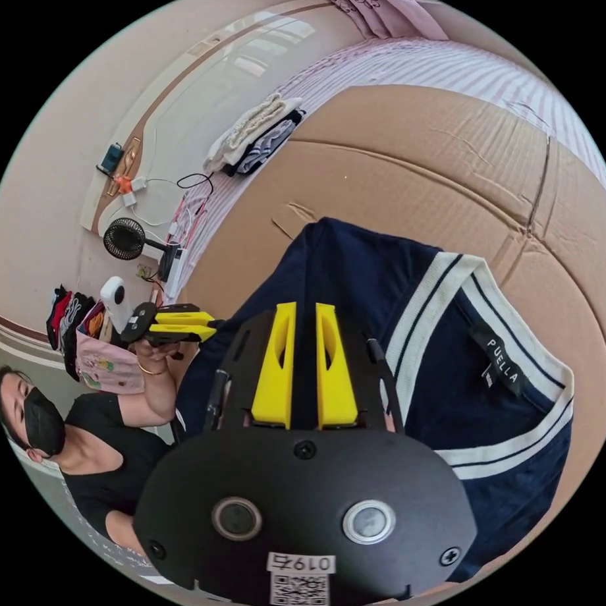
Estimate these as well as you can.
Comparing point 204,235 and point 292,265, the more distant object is point 204,235.
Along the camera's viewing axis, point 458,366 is 20.4 cm out.
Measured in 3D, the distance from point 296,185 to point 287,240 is 21.1 cm.
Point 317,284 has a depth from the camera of 39.0 cm.
